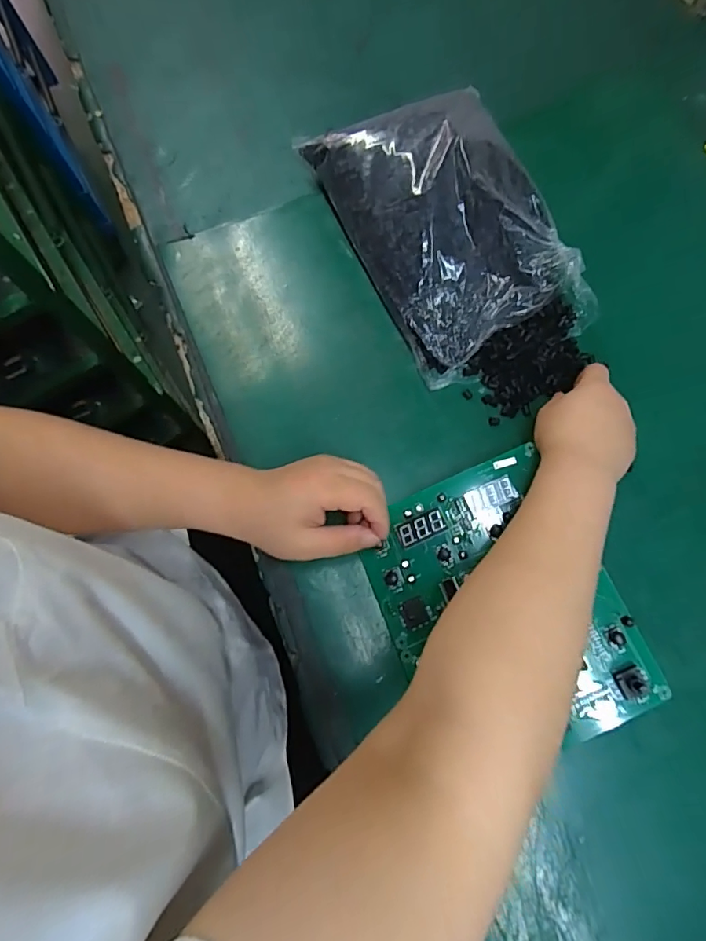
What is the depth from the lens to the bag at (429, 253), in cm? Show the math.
Edges: (387, 111), (547, 398)
True size across the view ≈ 31.9 cm
Size in pixels = √((547 − 387)² + (398 − 111)²) = 329 px
Focal length ≈ 490 px
Distance from the camera = focal length × true size / size in pixels = 490 × 31.9 / 329 = 47.5 cm
